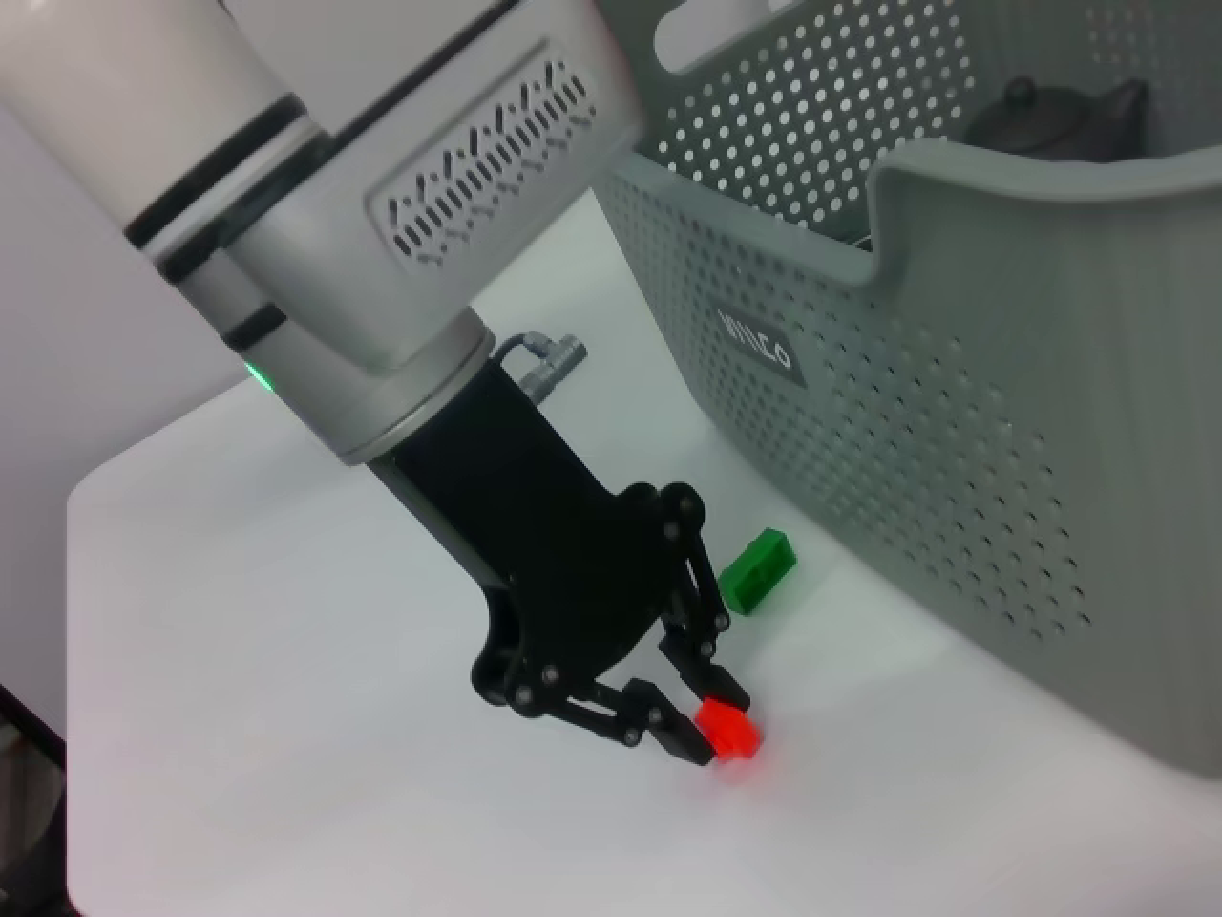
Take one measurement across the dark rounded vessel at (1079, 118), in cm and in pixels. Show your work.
Actual size ≈ 7.3 cm
Endpoints: (977, 117), (1145, 120)
Apparent size = √((1145 − 977)² + (120 − 117)²) = 168 px
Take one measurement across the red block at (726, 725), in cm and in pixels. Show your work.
Actual size ≈ 2.3 cm
Endpoints: (710, 698), (747, 759)
Apparent size = √((747 − 710)² + (759 − 698)²) = 71 px
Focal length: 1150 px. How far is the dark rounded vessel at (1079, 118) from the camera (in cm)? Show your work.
Distance = focal length × actual size ÷ apparent size = 1150 × 7.3 ÷ 168 = 50.0 cm
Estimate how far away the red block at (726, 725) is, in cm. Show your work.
Distance = focal length × actual size ÷ apparent size = 1150 × 2.3 ÷ 71 = 37.3 cm
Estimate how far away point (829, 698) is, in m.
0.386
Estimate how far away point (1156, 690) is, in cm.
29.2
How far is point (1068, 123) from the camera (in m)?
0.511
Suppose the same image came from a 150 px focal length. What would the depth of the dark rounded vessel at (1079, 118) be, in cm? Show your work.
Distance = focal length × actual size ÷ apparent size = 150 × 7.3 ÷ 168 = 6.5 cm
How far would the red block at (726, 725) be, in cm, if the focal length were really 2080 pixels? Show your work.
Distance = focal length × actual size ÷ apparent size = 2080 × 2.3 ÷ 71 = 67.4 cm
